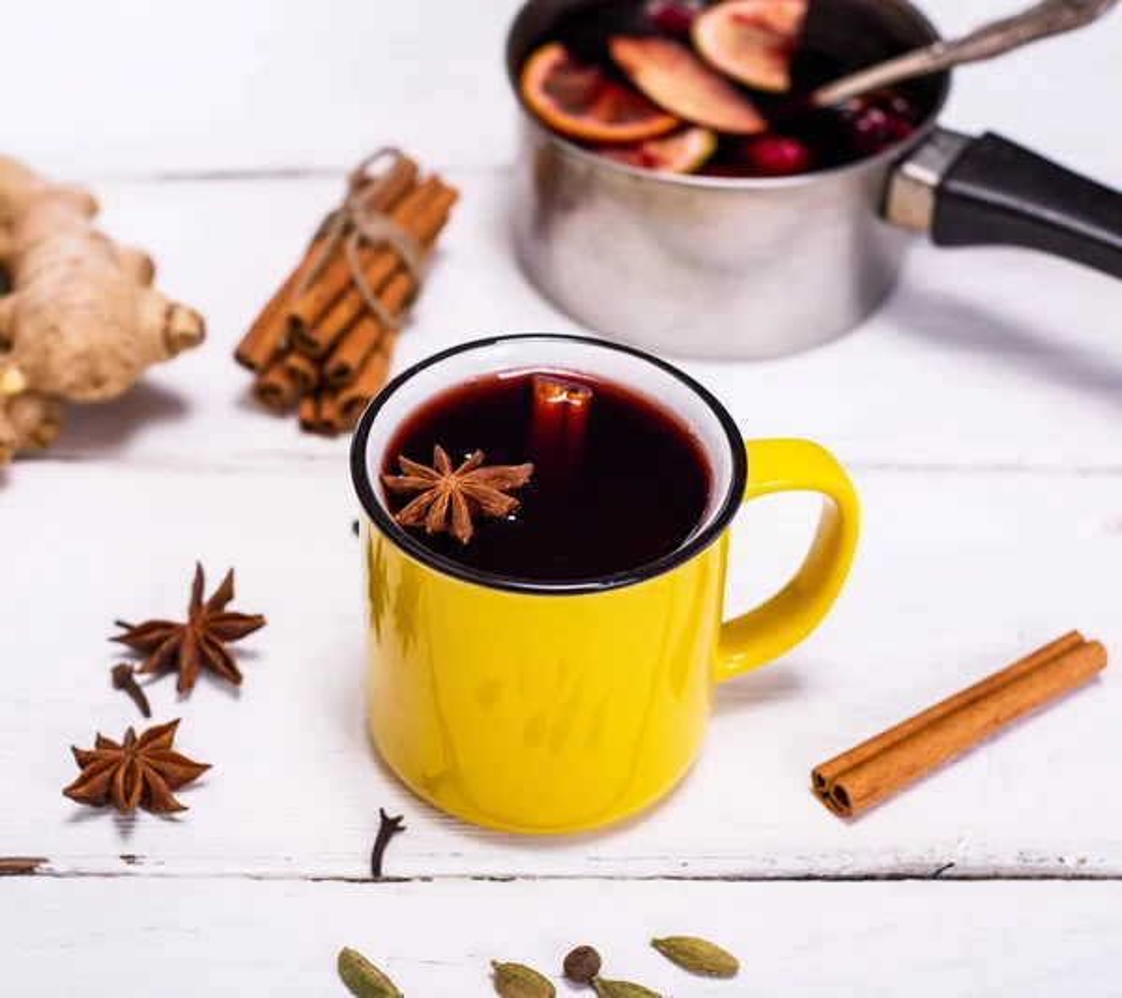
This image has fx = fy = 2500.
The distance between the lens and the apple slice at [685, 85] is 28.1 in.
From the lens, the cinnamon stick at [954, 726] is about 22.7 in away.
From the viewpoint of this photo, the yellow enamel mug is 20.5 in away.
